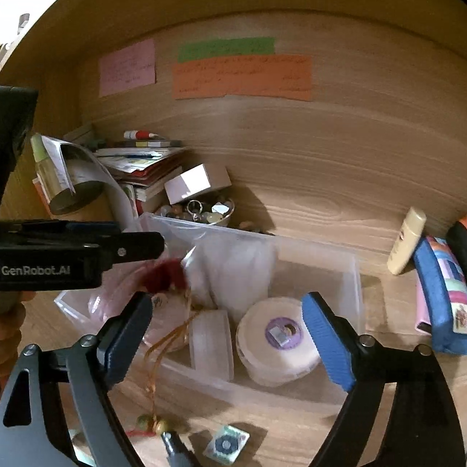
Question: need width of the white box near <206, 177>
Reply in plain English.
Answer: Approximately 3.6 cm.

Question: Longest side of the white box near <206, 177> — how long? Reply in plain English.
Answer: Around 9.4 cm long.

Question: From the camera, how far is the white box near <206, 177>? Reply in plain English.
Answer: Depth: 27.5 cm.

